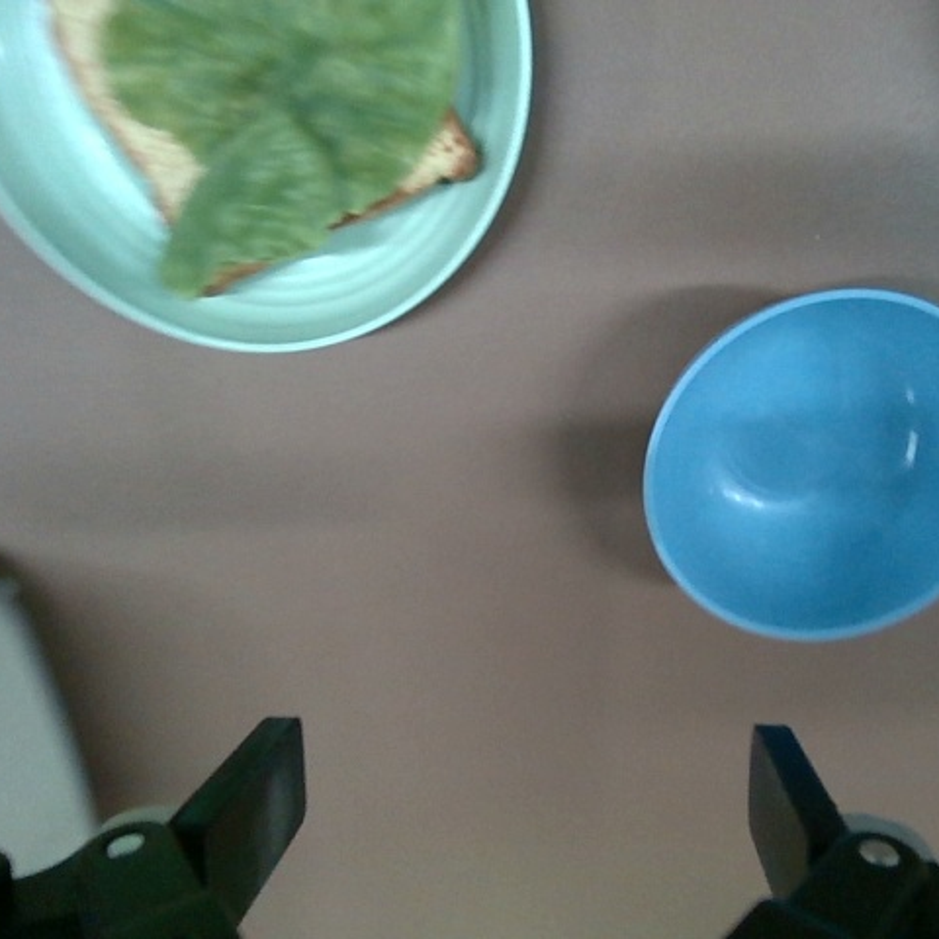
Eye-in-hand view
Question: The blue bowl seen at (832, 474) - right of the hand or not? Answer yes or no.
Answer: Yes

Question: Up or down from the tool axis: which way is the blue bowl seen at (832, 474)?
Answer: In the gripper's own frame, pointing straight at the blue bowl seen at (832, 474) requires the gripper to move up.

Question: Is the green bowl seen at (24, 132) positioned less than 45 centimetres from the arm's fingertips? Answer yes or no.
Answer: Yes

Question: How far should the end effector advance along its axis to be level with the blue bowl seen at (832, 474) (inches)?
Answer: 6.0 inches or so.

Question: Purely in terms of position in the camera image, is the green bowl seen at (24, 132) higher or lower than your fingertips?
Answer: The green bowl seen at (24, 132) is higher in the camera image.

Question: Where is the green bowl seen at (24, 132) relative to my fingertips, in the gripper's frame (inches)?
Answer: Move the gripper 7.2 inches to the left, 6.8 inches up and 4.5 inches forward.

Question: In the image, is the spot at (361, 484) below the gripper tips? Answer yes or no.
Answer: No.

